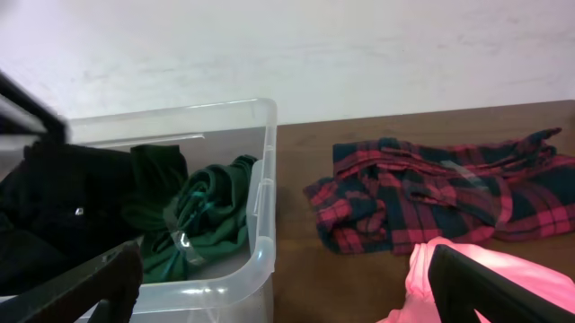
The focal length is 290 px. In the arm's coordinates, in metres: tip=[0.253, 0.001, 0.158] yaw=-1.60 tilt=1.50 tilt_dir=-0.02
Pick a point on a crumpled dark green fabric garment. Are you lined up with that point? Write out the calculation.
Crumpled dark green fabric garment: at (211, 215)
Spot straight below the gripper: below the image
Offset right in the image ≈ -0.082 m
Offset up in the image ≈ 0.143 m
Image right, in the arm's axes = (cos(yaw), sin(yaw)) = (cos(-1.60), sin(-1.60)) = (-0.029, -1.000)
Image up, in the arm's axes = (-sin(yaw), cos(yaw)) = (1.000, -0.029)
Move = offset right × image right + offset up × image up = -0.082 × (-0.029, -1.000) + 0.143 × (1.000, -0.029) = (0.145, 0.078) m
New position = tip + move = (0.253, 0.001) + (0.145, 0.078) = (0.398, 0.079) m
Distance to move = √(0.145² + 0.078²) = 0.165 m
Lined up (within 0.02 m)? 0.165 ≥ 0.02, so no
